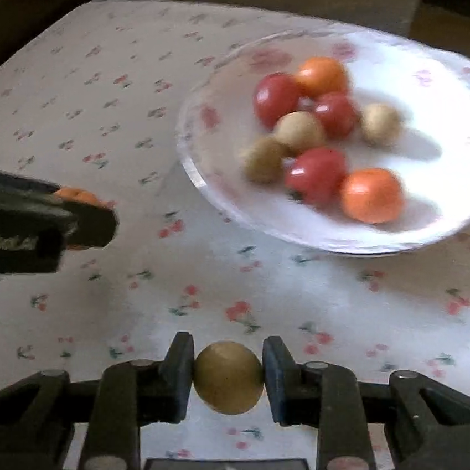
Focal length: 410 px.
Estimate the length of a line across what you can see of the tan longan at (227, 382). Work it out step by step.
Actual size ≈ 2.4 cm
Endpoints: (223, 341), (231, 415)
Apparent size = √((231 − 223)² + (415 − 341)²) = 74 px
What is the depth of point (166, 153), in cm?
26.4
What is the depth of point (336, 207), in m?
0.219
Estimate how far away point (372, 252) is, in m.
0.173
